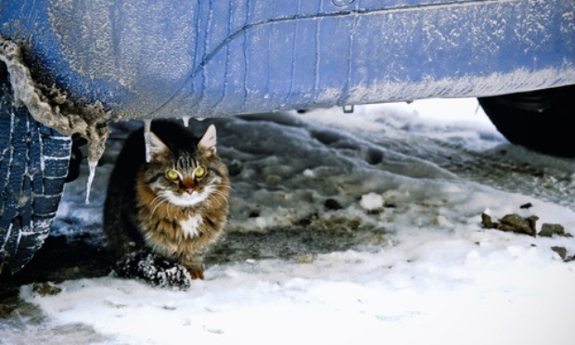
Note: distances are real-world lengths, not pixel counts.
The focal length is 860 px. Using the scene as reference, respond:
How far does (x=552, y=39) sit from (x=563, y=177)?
1.48 metres

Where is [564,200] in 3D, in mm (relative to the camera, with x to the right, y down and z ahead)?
(1243, 127, 3852)

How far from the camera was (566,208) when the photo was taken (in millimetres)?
3732

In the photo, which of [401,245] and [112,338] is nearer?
[112,338]

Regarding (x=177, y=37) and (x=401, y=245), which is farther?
(x=401, y=245)

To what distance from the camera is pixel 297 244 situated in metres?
3.52

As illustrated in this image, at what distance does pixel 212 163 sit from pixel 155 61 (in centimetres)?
108

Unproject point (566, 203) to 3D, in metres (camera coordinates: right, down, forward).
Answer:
(1.24, 0.14, 3.81)

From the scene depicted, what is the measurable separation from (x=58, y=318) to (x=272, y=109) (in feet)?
3.14

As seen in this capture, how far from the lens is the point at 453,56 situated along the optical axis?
273 cm

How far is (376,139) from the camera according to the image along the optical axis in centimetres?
489

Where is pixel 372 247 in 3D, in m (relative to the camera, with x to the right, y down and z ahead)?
(0.34, 0.30, 3.43)

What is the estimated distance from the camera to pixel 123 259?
325 cm

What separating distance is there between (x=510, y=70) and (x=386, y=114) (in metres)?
2.58

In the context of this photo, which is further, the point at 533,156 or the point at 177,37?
the point at 533,156

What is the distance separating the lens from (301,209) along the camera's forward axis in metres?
3.89

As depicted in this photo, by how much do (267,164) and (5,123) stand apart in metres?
2.06

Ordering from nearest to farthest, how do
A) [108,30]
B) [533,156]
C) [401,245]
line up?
[108,30]
[401,245]
[533,156]

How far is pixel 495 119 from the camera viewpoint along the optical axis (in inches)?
181

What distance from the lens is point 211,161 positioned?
348 centimetres

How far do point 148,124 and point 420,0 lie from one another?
0.98 metres

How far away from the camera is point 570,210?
146 inches

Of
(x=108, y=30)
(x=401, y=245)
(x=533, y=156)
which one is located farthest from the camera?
(x=533, y=156)
